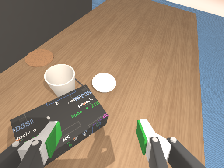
Input: For this image, determine the depth of the cup near (60,78). Report lengths in mm. Digits only.
Output: 357
Input: How far off is the coaster near (39,58) from whoever took this picture (mm)? Digits only.
Output: 457
Input: Does the bowl near (103,82) appear closer to the camera than the spot at (216,117) in this picture? Write 1 for yes and 0 for no.
Output: 1
Input: Please report the distance between the lens and the spot at (90,2). Report lengths in mm. Digits only.
Output: 1202
Input: distance from camera to the spot at (55,30) (mm)? Digits only.
Output: 920
Input: For this image, determine the depth of the box near (71,116). Report lengths in mm. Digits only.
Output: 279
Input: Which object lies further away from the lens, the spot at (52,74) or the spot at (24,62)?
Output: spot at (24,62)
Input: How far back from the lens is the spot at (119,59) (mm)? Digits only.
Output: 514
